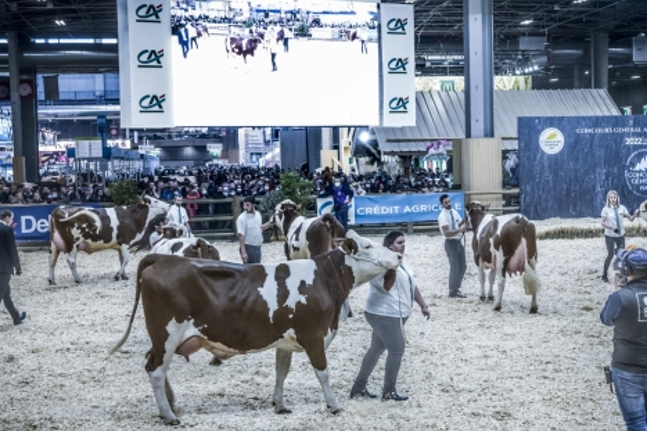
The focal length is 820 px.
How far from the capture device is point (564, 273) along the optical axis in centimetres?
1482

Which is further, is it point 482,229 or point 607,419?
point 482,229

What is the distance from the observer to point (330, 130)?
41.9 m

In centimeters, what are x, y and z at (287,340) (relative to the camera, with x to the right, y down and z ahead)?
(-30, 103, 675)

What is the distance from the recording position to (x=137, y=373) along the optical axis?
861 centimetres

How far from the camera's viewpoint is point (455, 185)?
957 inches

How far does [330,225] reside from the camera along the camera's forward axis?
11620mm

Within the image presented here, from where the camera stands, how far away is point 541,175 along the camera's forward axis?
23317 mm

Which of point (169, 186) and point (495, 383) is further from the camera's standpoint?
point (169, 186)

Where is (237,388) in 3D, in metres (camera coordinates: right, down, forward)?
(-0.82, 1.66, 7.84)

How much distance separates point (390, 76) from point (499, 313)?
11.6m

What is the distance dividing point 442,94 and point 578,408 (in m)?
30.7

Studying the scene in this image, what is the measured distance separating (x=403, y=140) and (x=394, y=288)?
2735 cm

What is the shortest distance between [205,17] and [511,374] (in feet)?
48.5

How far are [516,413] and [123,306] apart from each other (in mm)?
7538

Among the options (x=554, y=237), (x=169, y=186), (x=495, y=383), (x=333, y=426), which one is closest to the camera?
(x=333, y=426)

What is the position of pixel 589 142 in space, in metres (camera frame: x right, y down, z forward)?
(7.67, -2.12, 23.37)

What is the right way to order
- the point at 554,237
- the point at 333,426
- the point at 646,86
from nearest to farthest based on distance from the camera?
the point at 333,426
the point at 554,237
the point at 646,86

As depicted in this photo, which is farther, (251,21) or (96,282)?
(251,21)

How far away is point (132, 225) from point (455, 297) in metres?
6.45

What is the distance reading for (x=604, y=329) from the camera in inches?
398

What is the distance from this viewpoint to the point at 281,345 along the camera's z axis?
267 inches

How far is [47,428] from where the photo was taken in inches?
267
